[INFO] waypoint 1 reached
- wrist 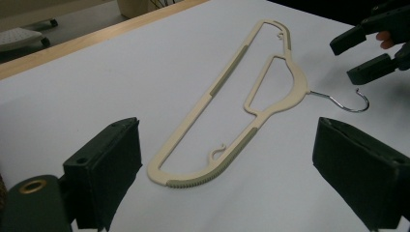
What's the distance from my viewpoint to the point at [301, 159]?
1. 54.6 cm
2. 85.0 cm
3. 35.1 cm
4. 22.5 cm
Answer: 4
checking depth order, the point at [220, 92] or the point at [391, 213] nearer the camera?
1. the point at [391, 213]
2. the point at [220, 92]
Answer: 1
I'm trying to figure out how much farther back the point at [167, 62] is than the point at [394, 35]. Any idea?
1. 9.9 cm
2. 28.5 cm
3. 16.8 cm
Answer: 1
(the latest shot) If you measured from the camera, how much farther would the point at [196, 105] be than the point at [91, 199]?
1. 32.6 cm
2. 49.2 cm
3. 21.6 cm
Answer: 3
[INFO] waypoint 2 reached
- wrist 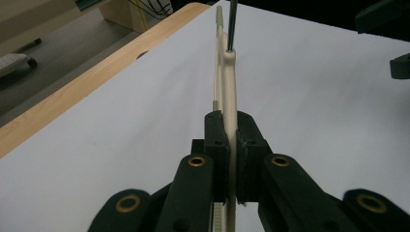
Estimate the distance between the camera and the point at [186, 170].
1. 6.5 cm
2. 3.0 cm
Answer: 1
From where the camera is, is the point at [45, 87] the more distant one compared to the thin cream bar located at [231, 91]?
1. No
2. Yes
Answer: 2
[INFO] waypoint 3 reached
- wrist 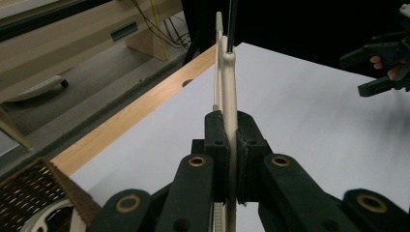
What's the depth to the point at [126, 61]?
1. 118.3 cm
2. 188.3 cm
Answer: 2
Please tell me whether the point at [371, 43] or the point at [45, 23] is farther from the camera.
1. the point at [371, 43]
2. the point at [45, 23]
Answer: 2
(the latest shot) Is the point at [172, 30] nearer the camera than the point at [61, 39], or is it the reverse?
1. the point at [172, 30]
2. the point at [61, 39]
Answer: 2
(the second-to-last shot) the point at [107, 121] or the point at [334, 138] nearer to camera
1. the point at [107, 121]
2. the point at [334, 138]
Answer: 2
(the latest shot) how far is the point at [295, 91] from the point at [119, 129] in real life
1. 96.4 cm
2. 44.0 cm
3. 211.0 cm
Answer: 2
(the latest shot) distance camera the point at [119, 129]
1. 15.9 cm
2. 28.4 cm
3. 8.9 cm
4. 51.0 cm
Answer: 4
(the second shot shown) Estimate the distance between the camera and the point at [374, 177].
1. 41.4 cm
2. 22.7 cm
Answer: 2
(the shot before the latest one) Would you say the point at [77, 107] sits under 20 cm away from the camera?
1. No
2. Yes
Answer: 1
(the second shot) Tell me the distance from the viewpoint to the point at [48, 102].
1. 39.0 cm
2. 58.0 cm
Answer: 1
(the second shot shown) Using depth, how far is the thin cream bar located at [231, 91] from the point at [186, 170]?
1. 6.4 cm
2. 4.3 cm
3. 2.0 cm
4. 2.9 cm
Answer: 2
